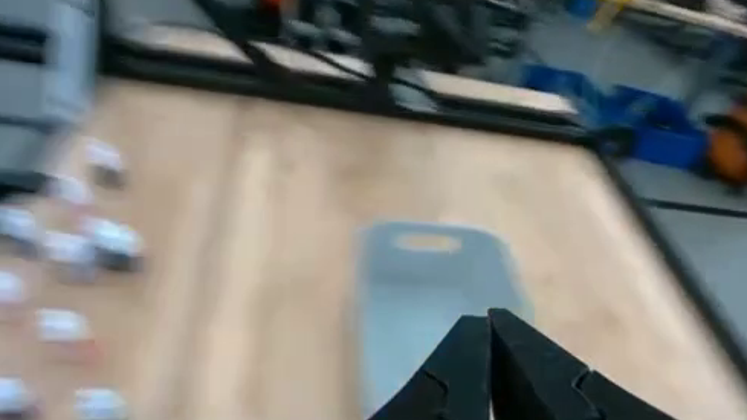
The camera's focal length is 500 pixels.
[INFO] gripper move toward the white cap near (98, 405) (centimeters): left: 23, then down: 15, then forward: 16
